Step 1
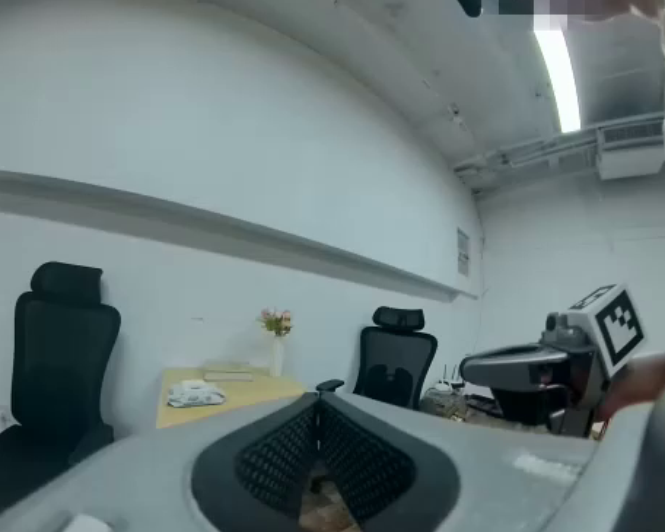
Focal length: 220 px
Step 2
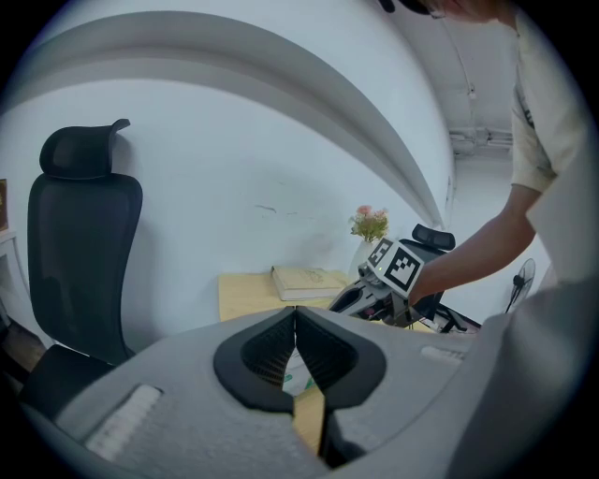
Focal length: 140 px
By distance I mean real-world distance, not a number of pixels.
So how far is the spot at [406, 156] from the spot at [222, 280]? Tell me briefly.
They're about 110 cm apart.

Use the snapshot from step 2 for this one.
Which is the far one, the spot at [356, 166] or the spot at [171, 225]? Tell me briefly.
The spot at [356, 166] is the more distant one.

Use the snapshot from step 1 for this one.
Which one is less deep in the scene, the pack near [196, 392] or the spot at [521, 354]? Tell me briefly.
The nearer one is the spot at [521, 354].

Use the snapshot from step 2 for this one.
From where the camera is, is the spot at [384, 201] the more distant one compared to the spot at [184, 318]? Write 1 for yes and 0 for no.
1

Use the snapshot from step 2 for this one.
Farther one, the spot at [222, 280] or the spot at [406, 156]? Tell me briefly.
That's the spot at [406, 156].

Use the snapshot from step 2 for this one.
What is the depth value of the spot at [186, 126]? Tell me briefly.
It's about 28 cm away.

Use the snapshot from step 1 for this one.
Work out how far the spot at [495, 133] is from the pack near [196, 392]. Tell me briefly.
~332 cm

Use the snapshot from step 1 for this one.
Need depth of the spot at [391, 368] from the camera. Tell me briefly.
Roughly 138 cm.

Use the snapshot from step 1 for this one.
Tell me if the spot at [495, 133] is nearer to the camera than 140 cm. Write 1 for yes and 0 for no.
0

